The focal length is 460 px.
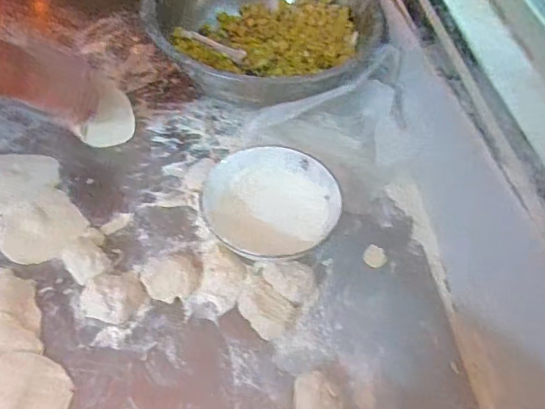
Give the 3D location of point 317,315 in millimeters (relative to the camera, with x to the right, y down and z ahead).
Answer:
(54, 132, 551)

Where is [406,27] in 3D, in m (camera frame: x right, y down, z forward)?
(0.204, -0.269, 0.704)

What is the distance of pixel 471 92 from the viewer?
54.6 cm

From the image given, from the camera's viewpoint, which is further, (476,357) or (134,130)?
(134,130)

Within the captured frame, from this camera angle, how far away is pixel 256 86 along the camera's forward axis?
2.323 feet

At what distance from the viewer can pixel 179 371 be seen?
0.507m

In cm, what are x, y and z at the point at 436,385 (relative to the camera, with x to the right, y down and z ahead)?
(18.1, 19.9, 50.9)

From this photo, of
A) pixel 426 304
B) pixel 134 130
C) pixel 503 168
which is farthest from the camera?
pixel 134 130

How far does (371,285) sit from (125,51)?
61.1 cm

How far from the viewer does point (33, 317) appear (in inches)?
20.82

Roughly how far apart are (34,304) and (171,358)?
17.6cm

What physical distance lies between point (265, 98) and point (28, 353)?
18.29 inches

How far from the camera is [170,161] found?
698mm

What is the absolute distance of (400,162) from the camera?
26.59 inches

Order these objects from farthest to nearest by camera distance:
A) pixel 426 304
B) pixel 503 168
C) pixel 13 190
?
pixel 13 190, pixel 426 304, pixel 503 168

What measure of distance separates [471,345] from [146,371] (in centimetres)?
37.0

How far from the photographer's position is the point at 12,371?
0.491m

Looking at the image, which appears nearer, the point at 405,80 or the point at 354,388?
the point at 354,388

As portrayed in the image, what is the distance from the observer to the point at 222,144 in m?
0.719

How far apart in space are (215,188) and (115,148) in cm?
19.9

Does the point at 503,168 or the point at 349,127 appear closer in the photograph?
the point at 503,168

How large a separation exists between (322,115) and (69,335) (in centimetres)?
45.3

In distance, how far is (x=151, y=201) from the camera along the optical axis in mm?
648
